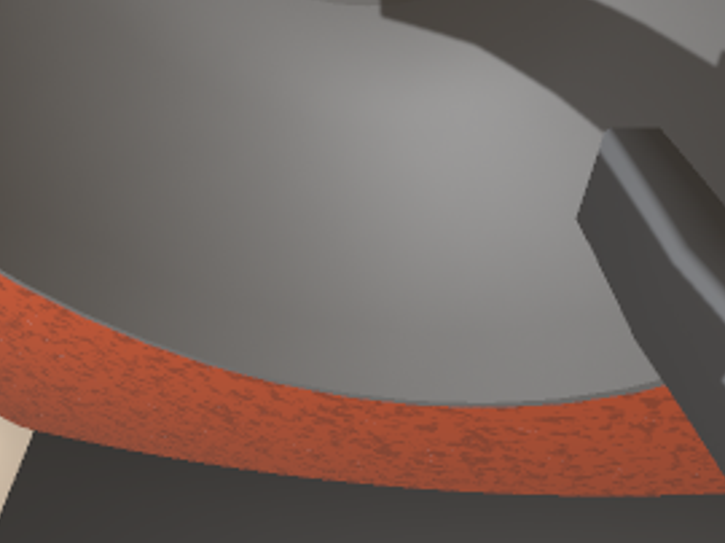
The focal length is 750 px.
Along the camera's viewing axis, the spot at (396, 149) is 0.17 meters out.
Measured from the camera, the spot at (4, 173) is 0.15 meters away.
The segment joining the spot at (602, 315) and the spot at (586, 122) has a length of 0.04 meters.
The camera is separated from the spot at (602, 315) by 0.15 meters.
